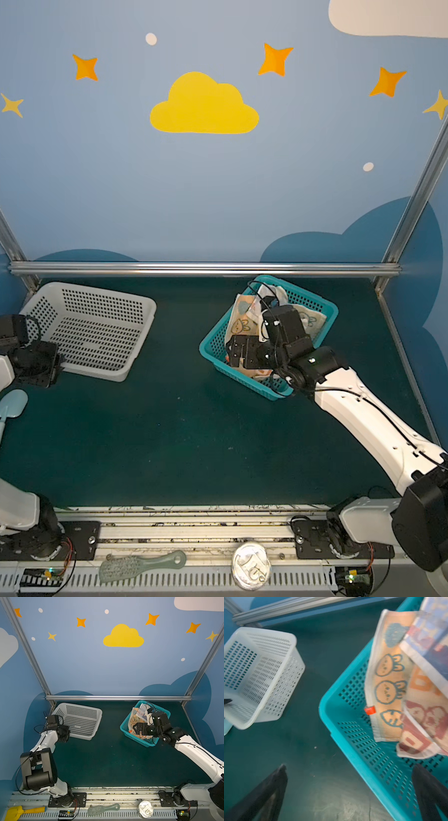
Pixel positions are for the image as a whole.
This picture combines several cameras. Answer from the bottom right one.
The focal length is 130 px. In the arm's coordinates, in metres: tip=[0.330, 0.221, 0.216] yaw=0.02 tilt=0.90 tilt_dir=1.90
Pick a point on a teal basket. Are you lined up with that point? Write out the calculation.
Teal basket: at (327, 713)
Going straight down, the gripper lands at: (371, 762)
Error right in the picture ≈ -0.074 m
Error up in the picture ≈ 0.080 m
Picture right, in the arm's axes = (cos(yaw), sin(yaw)) = (cos(0.02), sin(0.02)) = (1.000, 0.020)
Picture up, in the arm's axes = (-sin(yaw), cos(yaw)) = (-0.020, 1.000)
Move = error right × picture right + error up × picture up = -0.074 × (1.000, 0.020) + 0.080 × (-0.020, 1.000) = (-0.076, 0.079) m
Target = tip + move = (0.330, 0.221) + (-0.076, 0.079) = (0.254, 0.300) m
Length of the move = √((-0.076)² + 0.079²) = 0.110 m
Lined up (within 0.02 m)? 0.110 ≥ 0.02, so no
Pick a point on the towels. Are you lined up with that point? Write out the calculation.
Towels: at (418, 690)
Going straight down, the gripper lands at: (371, 762)
Error right in the picture ≈ 0.086 m
Error up in the picture ≈ 0.106 m
Picture right, in the arm's axes = (cos(yaw), sin(yaw)) = (cos(0.02), sin(0.02)) = (1.000, 0.020)
Picture up, in the arm's axes = (-sin(yaw), cos(yaw)) = (-0.020, 1.000)
Move = error right × picture right + error up × picture up = 0.086 × (1.000, 0.020) + 0.106 × (-0.020, 1.000) = (0.084, 0.108) m
Target = tip + move = (0.330, 0.221) + (0.084, 0.108) = (0.414, 0.329) m
Length of the move = √(0.084² + 0.108²) = 0.137 m
Lined up (within 0.02 m)? 0.137 ≥ 0.02, so no
